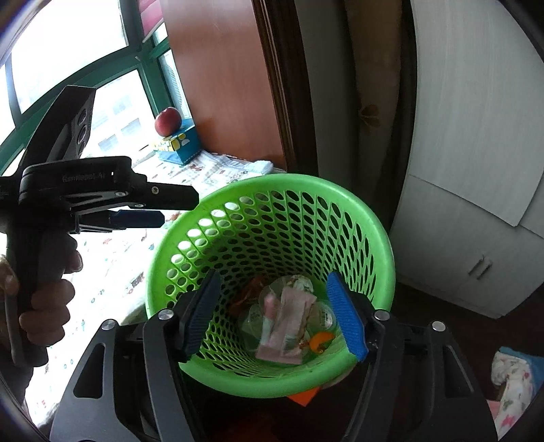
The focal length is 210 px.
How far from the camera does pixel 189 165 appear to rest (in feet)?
1.75

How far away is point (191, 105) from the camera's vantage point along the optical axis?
0.45 metres

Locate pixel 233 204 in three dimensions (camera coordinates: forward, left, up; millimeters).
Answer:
(309, 61, 23)

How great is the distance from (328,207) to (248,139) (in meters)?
0.24

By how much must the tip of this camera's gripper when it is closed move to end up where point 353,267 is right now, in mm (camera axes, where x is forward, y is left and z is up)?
(132, -105, -28)

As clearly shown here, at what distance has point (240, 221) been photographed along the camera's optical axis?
329 mm

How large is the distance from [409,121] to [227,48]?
0.48 meters

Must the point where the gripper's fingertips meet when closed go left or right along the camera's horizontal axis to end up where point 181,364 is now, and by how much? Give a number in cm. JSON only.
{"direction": "left", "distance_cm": 7.9}

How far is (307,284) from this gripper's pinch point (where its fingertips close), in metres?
0.26

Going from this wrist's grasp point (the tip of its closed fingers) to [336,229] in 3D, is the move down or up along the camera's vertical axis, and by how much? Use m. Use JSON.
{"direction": "up", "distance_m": 0.023}

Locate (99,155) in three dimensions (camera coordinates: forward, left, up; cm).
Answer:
(64.5, 76.3, 28.2)

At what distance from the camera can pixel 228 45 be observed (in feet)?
0.87

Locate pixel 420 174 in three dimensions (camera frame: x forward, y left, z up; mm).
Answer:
(417, -361, 112)

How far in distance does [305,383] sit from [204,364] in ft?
0.28

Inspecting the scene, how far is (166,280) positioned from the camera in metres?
0.22

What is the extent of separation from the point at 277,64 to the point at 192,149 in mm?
367

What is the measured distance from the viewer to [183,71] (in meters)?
0.38

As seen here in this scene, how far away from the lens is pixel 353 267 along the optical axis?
261 millimetres

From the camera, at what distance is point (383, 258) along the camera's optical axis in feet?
0.58

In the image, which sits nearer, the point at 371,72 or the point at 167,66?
the point at 371,72

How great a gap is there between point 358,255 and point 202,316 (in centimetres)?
21.0

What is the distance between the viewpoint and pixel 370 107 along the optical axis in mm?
474

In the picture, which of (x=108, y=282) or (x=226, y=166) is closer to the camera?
(x=108, y=282)

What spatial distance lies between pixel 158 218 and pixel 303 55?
35.0 cm

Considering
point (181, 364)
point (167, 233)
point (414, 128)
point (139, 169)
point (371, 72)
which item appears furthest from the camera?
point (139, 169)

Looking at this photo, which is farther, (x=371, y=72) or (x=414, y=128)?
(x=371, y=72)

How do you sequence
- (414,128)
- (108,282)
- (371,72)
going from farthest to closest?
(371,72) → (414,128) → (108,282)
